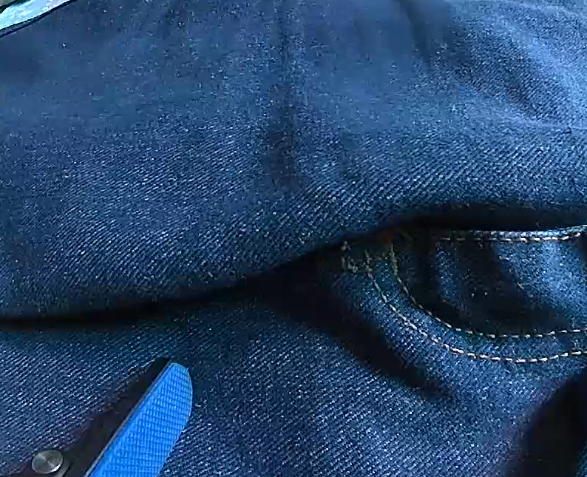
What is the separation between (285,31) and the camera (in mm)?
171

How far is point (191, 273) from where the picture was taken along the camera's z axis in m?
0.109

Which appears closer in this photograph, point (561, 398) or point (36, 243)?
point (561, 398)

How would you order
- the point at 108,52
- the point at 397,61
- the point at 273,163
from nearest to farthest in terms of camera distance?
the point at 273,163 → the point at 397,61 → the point at 108,52

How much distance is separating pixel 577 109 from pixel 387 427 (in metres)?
0.111

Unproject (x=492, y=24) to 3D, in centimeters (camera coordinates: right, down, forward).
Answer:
(7.6, -8.7, 15.1)

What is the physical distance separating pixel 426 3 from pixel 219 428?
0.176 m

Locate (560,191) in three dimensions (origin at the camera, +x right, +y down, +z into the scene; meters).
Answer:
(0.067, -0.012, 0.098)

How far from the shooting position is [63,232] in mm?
117

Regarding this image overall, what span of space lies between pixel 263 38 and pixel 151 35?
0.060m

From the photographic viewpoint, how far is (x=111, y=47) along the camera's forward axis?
0.190m

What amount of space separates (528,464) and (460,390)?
25mm

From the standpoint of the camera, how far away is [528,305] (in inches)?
3.83

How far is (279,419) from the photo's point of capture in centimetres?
9.9

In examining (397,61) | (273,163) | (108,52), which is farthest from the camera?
(108,52)

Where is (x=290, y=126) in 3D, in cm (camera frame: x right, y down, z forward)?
(-0.1, -3.1, 12.5)

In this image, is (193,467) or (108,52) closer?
(193,467)

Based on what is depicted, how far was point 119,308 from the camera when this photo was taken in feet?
0.392

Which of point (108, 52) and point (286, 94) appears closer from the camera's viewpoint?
point (286, 94)

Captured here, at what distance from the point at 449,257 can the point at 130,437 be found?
0.085m

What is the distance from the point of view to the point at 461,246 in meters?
0.106

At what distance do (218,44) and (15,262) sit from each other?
114 millimetres

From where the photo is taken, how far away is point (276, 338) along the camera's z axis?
0.367 feet
